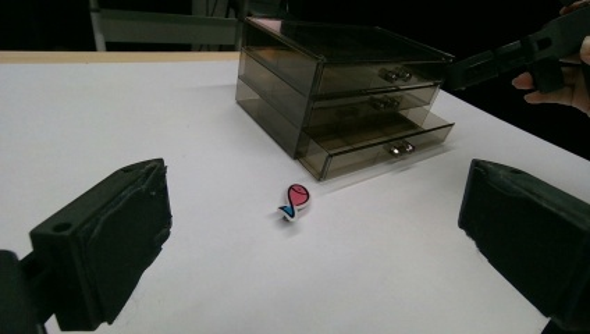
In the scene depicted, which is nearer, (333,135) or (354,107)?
(354,107)

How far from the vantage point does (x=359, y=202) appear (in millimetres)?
280

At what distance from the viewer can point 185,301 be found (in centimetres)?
17.4

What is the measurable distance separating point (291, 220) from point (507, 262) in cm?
16.4

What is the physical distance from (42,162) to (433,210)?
0.342 meters

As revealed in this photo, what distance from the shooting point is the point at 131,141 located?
0.281 metres

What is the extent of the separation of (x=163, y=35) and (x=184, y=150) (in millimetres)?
1545

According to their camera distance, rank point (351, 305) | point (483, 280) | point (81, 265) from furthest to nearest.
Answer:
1. point (483, 280)
2. point (351, 305)
3. point (81, 265)

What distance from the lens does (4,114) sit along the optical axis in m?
0.273

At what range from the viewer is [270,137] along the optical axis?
0.339 m

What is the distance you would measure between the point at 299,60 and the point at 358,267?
18.4 cm

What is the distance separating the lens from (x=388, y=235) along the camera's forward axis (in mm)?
253

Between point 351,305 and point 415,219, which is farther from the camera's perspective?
point 415,219

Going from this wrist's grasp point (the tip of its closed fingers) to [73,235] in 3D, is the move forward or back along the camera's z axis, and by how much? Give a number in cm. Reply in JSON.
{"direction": "back", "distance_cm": 5.9}

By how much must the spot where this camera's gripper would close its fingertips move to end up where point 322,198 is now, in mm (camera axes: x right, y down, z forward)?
(15, 21, 160)

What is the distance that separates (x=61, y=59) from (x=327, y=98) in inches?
15.22

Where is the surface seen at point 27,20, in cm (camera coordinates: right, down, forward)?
(-105.6, -58.0, 118.5)

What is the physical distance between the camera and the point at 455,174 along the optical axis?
14.11 inches

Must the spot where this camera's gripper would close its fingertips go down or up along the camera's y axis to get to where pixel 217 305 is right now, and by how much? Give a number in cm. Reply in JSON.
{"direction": "down", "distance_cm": 7.4}

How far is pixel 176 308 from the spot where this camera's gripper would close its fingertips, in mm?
120

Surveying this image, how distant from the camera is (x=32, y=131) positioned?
0.859 ft

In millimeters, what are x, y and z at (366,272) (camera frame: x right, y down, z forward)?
(52, 76, 218)

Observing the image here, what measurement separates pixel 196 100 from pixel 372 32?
0.815 feet

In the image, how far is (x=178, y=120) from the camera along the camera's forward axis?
1.073ft

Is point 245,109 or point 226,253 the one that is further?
point 245,109

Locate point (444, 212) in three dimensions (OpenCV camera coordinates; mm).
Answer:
(147, 44, 296)

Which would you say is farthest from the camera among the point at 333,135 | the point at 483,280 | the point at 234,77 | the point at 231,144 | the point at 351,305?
the point at 234,77
